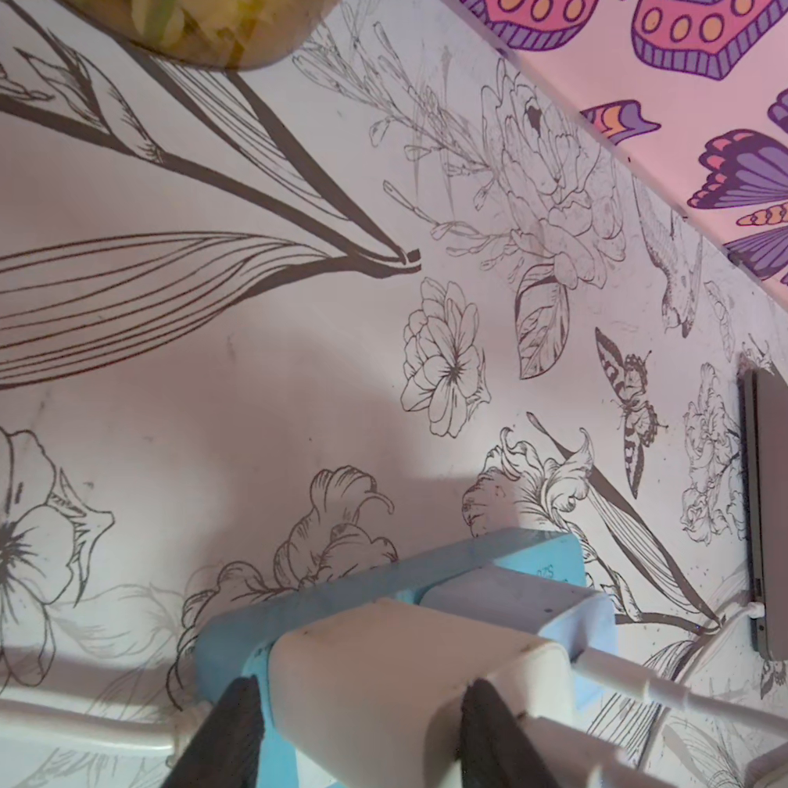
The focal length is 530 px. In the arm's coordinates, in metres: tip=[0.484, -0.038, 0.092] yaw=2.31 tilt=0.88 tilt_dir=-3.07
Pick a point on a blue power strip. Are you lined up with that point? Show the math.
Blue power strip: pixel (233, 646)
Going straight down, the gripper lands at: (234, 647)
Error right in the image ≈ 0.001 m
Error up in the image ≈ -0.001 m
Image right, in the arm's axes = (cos(yaw), sin(yaw)) = (cos(2.31), sin(2.31)) = (-0.674, 0.739)
Image up, in the arm's axes = (-sin(yaw), cos(yaw)) = (-0.739, -0.674)
Move = error right × image right + error up × image up = 0.001 × (-0.674, 0.739) + (-0.001) × (-0.739, -0.674) = (0.000, 0.001) m
Target = tip + move = (0.484, -0.038) + (0.000, 0.001) = (0.484, -0.037) m
Distance to move = √(0.000² + 0.001²) = 0.001 m
Lined up (within 0.02 m)? 0.001 < 0.02, so yes
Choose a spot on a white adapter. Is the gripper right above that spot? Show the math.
White adapter: pixel (374, 672)
Going straight down, the gripper lands at: (234, 647)
Error right in the image ≈ 0.010 m
Error up in the image ≈ 0.002 m
Image right, in the arm's axes = (cos(yaw), sin(yaw)) = (cos(2.31), sin(2.31)) = (-0.674, 0.739)
Image up, in the arm's axes = (-sin(yaw), cos(yaw)) = (-0.739, -0.674)
Move = error right × image right + error up × image up = 0.010 × (-0.674, 0.739) + 0.002 × (-0.739, -0.674) = (-0.008, 0.006) m
Target = tip + move = (0.484, -0.038) + (-0.008, 0.006) = (0.476, -0.032) m
Distance to move = √((-0.008)² + 0.006²) = 0.010 m
Lined up (within 0.02 m)? 0.010 < 0.02, so yes
